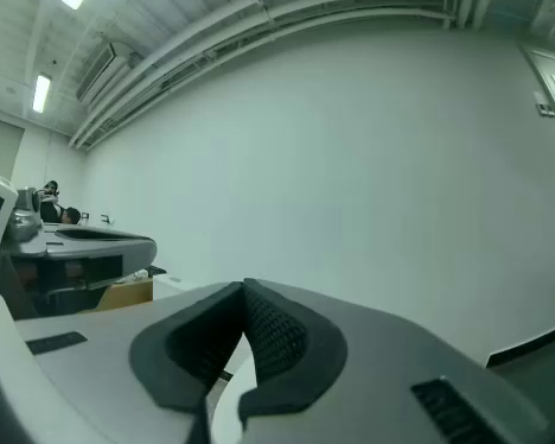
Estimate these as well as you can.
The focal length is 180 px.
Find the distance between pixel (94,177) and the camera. Approximately 2.06 m.
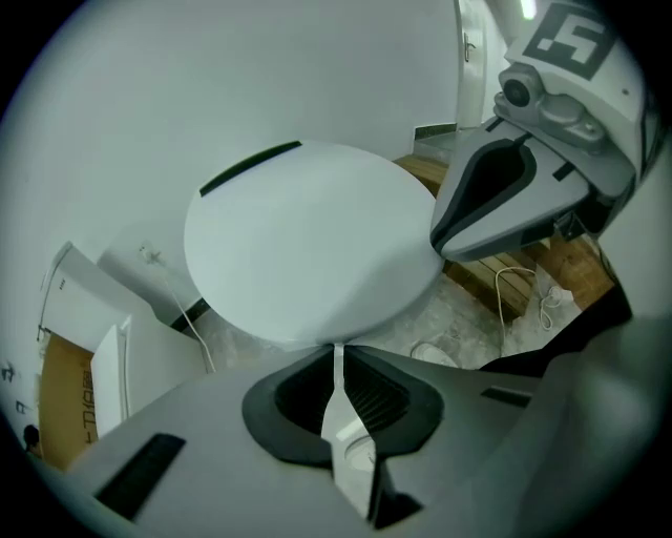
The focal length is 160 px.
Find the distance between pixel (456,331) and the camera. Approximately 0.51 m.
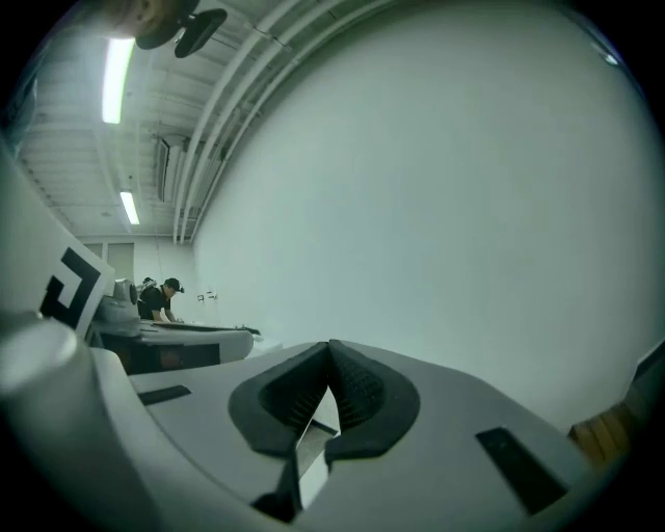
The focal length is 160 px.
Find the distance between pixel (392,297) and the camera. Approximately 0.56 m.
